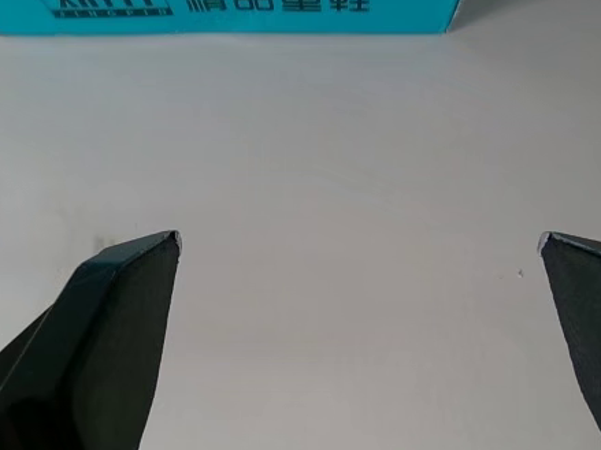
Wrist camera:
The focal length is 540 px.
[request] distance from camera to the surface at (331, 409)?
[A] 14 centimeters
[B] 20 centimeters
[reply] B
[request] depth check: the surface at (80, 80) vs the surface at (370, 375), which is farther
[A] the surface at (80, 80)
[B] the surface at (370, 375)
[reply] A
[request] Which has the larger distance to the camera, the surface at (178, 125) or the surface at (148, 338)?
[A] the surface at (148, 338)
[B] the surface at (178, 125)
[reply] B
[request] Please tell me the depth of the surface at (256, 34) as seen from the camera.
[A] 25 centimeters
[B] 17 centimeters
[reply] A
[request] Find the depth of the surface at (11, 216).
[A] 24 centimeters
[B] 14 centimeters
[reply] A
